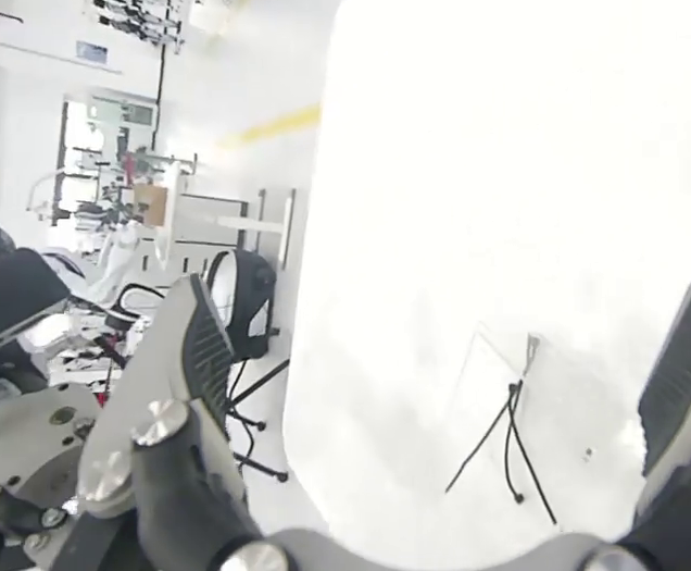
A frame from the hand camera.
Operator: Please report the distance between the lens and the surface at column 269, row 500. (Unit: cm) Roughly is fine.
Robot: 313
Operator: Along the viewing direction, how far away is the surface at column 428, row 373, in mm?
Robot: 374
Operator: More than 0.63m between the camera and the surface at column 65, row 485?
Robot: No.
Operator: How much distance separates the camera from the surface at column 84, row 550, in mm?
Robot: 86
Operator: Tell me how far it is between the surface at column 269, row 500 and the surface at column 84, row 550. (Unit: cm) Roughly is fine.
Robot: 330
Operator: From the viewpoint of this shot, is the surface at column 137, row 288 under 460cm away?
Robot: Yes.
